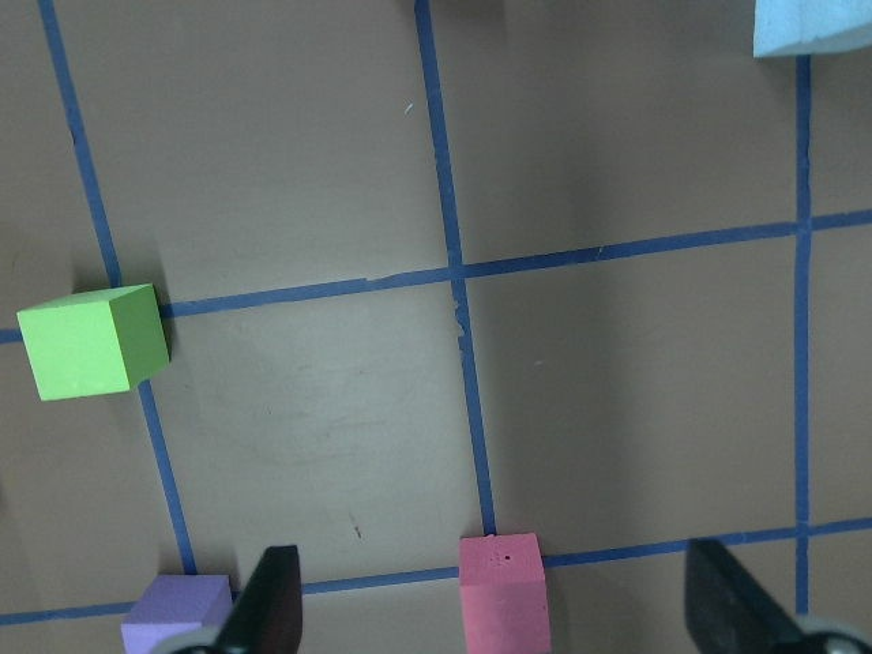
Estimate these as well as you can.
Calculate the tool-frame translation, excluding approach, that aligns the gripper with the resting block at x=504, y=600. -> Right by 3.1 centimetres / down by 16.3 centimetres.
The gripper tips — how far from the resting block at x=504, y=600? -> 31.4 centimetres.
